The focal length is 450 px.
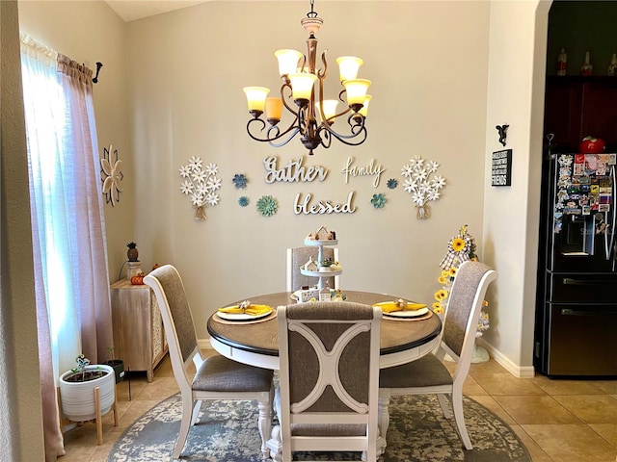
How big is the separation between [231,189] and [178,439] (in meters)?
2.18

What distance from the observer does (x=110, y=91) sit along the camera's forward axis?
11.7 feet

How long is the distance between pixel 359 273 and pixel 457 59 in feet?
6.85

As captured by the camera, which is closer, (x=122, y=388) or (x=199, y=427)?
(x=199, y=427)

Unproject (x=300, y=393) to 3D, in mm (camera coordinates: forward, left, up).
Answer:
(1887, 35, -686)

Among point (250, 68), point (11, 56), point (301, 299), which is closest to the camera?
point (11, 56)

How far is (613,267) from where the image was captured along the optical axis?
333cm

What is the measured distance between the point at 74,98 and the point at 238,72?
58.7 inches

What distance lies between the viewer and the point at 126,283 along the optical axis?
348cm

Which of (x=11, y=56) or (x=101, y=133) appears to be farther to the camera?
(x=101, y=133)

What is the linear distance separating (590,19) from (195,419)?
4390mm

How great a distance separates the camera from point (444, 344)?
8.96 ft

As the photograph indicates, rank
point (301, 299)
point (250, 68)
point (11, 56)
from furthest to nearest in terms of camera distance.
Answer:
1. point (250, 68)
2. point (301, 299)
3. point (11, 56)

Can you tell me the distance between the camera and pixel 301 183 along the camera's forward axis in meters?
3.98

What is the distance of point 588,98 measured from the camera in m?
3.61

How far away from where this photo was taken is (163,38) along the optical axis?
3.87m

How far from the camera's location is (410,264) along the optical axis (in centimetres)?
405

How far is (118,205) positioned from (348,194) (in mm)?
1948

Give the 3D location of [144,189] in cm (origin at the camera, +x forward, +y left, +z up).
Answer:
(397, 146, 37)

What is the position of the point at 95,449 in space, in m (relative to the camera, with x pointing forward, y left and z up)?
(2.50, 1.19, -1.23)

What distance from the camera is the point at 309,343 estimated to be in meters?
1.82

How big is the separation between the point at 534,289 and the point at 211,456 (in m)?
2.61

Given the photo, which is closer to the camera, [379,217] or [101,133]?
[101,133]
